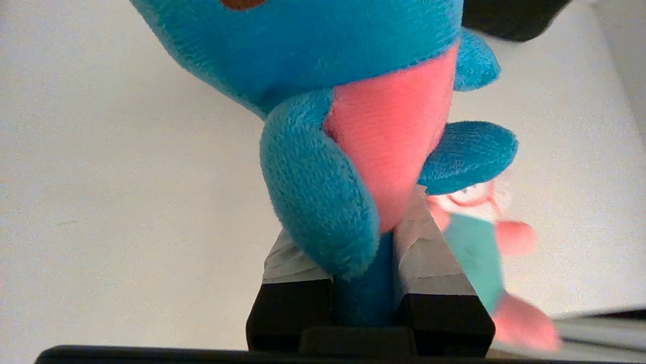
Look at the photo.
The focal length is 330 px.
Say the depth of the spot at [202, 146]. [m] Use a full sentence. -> Along the camera's viewing axis, the spot at [202, 146] is 0.276 m out.
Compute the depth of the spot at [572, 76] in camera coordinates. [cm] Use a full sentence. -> The camera is separated from the spot at [572, 76] by 49.9 cm.
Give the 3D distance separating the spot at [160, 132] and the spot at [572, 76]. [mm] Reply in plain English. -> Straight-line distance, the spot at [160, 132] to the spot at [572, 76]: 580 mm.
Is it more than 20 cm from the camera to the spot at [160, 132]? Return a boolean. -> true
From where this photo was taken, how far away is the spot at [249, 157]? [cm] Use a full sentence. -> The camera sees the spot at [249, 157] at a depth of 28.6 cm.
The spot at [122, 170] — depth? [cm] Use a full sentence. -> From the viewpoint of this photo, the spot at [122, 170] is 24.8 cm away.
